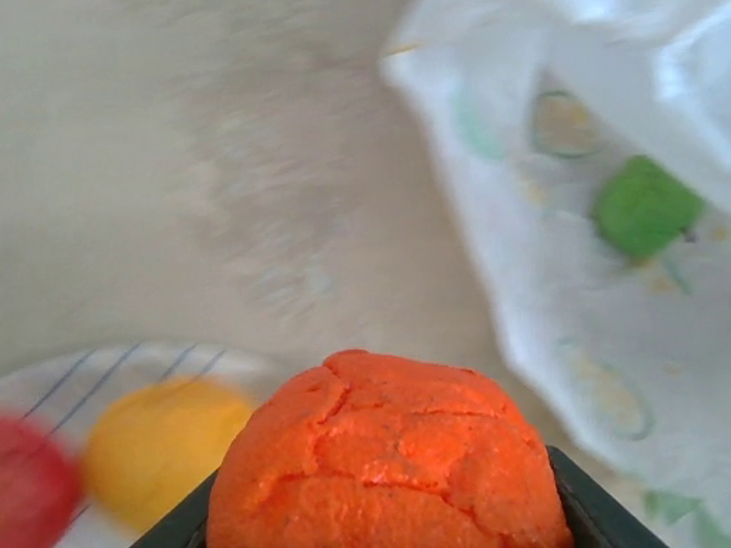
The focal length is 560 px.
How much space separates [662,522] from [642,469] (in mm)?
31

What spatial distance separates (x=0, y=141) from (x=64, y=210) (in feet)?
0.169

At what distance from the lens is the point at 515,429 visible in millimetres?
80

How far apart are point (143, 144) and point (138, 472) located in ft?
0.660

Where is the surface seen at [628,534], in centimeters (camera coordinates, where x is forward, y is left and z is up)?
(6.7, -3.3, -3.2)

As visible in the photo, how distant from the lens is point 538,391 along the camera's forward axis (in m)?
0.332

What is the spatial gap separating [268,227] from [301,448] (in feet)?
0.858

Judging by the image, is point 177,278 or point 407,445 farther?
point 177,278

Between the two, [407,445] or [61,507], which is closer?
[407,445]

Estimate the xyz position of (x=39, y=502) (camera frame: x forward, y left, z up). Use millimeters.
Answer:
(185, 107, -75)

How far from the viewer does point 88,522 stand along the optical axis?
231 millimetres

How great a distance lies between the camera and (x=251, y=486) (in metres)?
0.071

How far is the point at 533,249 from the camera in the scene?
380mm

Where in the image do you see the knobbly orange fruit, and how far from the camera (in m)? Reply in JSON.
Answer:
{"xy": [394, 496], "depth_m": 0.067}

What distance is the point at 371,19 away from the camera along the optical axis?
1.435ft

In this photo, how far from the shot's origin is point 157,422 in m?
0.198

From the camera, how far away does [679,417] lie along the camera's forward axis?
1.171 ft

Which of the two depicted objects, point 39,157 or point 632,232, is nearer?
point 39,157
